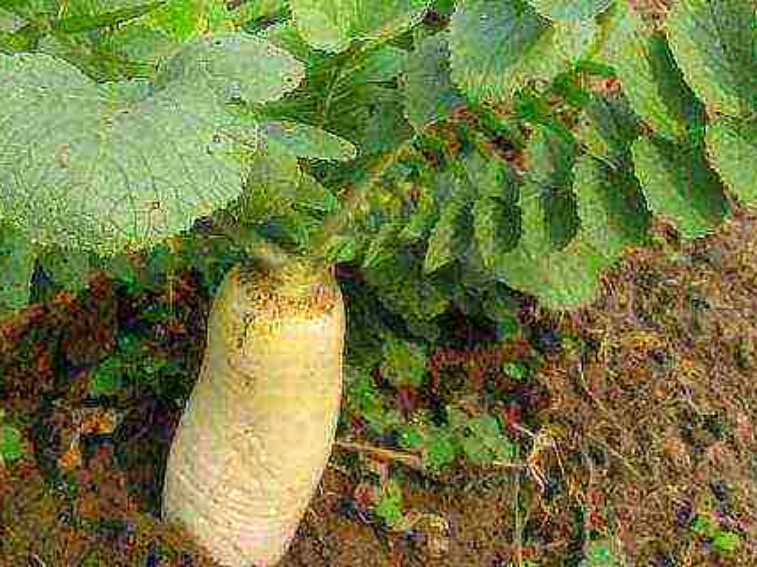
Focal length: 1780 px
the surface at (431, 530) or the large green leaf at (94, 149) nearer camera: the large green leaf at (94, 149)
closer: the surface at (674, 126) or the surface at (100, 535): the surface at (674, 126)
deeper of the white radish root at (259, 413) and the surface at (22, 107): the white radish root at (259, 413)
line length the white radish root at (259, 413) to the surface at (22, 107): 290 mm
